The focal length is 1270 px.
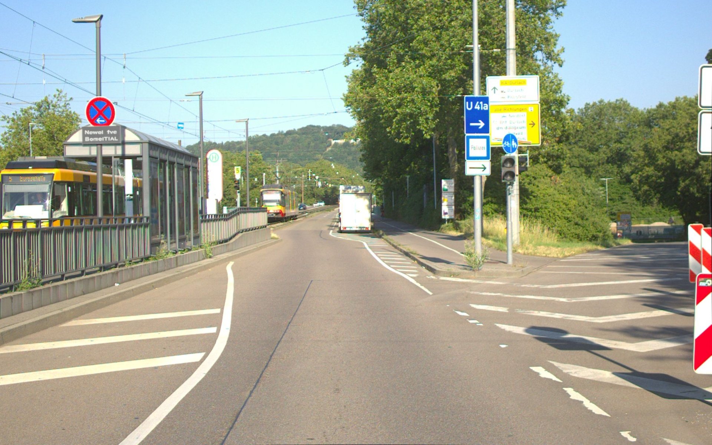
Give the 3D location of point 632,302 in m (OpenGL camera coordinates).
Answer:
(5.09, -1.52, -23.17)

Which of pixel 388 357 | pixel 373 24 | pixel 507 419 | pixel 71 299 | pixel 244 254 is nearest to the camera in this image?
pixel 507 419

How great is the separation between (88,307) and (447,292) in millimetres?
9301

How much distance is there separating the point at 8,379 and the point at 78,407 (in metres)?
2.02

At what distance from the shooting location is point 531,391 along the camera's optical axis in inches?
453

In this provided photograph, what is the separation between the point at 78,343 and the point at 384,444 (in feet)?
25.2

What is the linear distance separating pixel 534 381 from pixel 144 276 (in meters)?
13.7

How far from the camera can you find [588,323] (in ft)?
61.7

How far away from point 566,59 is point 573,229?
12.4 meters

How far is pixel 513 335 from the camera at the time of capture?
55.2ft

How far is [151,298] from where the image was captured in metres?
22.8

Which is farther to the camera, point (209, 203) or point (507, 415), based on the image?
point (209, 203)

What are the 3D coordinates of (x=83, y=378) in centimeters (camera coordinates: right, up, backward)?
(-262, -155, -1232)

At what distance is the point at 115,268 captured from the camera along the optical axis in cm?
2266

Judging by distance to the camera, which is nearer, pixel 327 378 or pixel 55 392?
pixel 55 392

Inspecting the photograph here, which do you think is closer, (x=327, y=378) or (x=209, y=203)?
(x=327, y=378)

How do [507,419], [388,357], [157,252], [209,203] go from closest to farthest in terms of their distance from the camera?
[507,419]
[388,357]
[157,252]
[209,203]

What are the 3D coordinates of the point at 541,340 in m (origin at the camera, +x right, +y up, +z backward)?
(2.40, -1.55, -16.23)

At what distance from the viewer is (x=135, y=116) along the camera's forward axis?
77.8 feet

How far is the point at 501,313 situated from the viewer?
2065cm

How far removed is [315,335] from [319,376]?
432 cm

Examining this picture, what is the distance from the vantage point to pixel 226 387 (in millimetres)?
11859

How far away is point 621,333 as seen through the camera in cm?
1725
